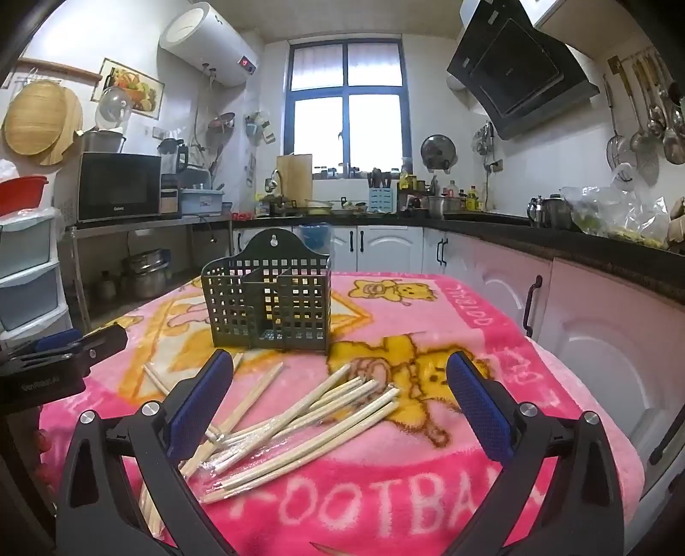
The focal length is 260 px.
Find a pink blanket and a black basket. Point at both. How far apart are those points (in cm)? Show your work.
Pink blanket: pixel (403, 487), depth ≈ 13.8 cm
Black basket: pixel (286, 313), depth ≈ 33.6 cm
Gap in the image plane ≈ 15.2 cm
Depth gap = 33.6 - 13.8 = 19.8 cm
Straight-line distance = √(gap in the image plane² + depth gap²) = √(15.2² + 19.8²) = 25.0 cm
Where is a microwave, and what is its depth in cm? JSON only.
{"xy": [127, 186], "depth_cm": 72.2}
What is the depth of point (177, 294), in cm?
59.4
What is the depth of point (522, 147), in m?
1.100
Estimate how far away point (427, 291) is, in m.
0.616
